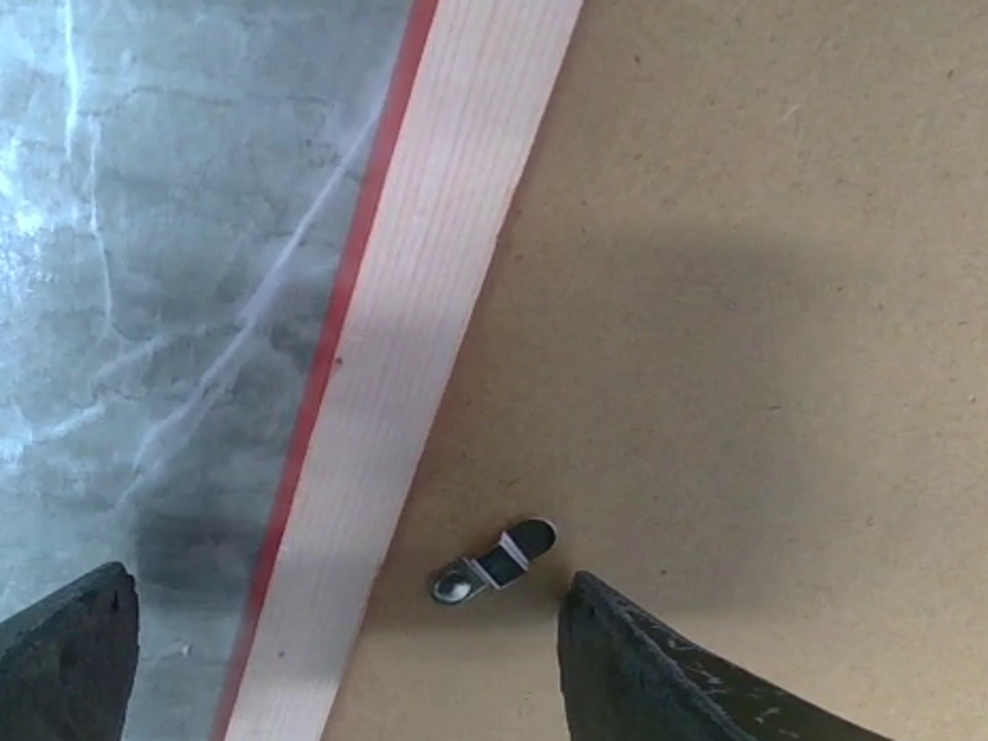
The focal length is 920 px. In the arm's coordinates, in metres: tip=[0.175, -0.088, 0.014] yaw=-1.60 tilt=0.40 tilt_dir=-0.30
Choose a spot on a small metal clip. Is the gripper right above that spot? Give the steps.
Small metal clip: at (484, 571)
Where the gripper would land: (343, 551)
Offset right in the picture ~ 0.024 m
Offset up in the picture ~ -0.004 m
Picture right, in the arm's axes = (cos(yaw), sin(yaw)) = (cos(-1.60), sin(-1.60)) = (-0.029, -1.000)
Picture up, in the arm's axes = (-sin(yaw), cos(yaw)) = (1.000, -0.029)
Move = offset right * picture right + offset up * picture up = 0.024 * (-0.029, -1.000) + (-0.004) * (1.000, -0.029) = (-0.005, -0.024) m
Goal = tip + move = (0.175, -0.088) + (-0.005, -0.024) = (0.170, -0.112) m
Distance to move = sqrt((-0.005)**2 + (-0.024)**2) = 0.025 m
Lined up (within 0.02 m)? 0.025 >= 0.02, so no
